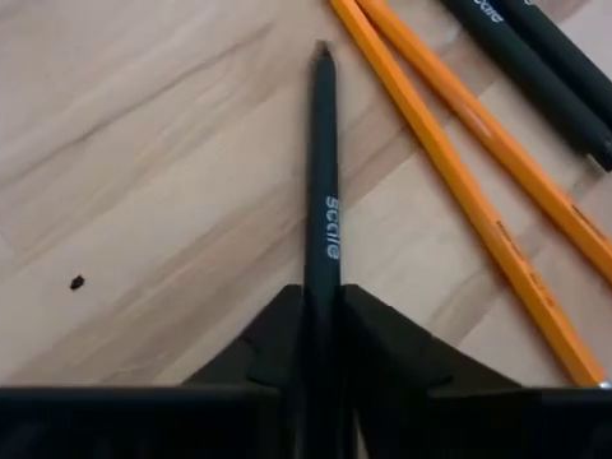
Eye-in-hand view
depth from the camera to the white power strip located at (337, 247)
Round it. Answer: no white power strip visible
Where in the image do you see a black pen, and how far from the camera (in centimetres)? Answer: (321, 193), 9 centimetres
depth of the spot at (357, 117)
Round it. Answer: 10 centimetres
